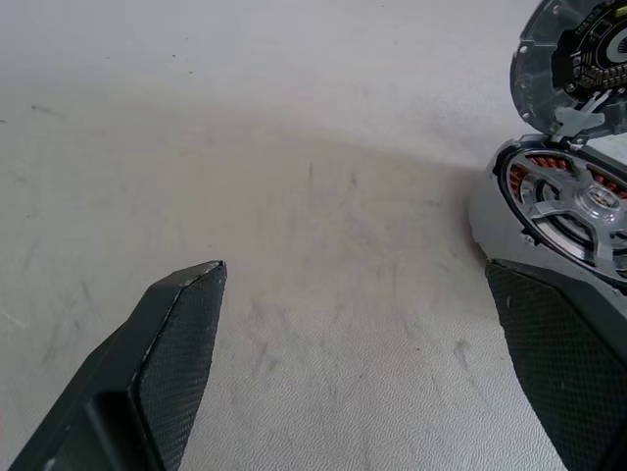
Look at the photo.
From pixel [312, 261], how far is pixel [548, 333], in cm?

8.9 cm.

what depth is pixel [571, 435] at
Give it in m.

0.071 m.

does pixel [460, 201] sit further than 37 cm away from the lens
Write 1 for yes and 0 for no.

0

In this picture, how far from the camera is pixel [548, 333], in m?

0.077 m.

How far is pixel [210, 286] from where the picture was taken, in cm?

9.4 cm.

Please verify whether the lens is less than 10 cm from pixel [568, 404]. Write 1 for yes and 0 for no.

1

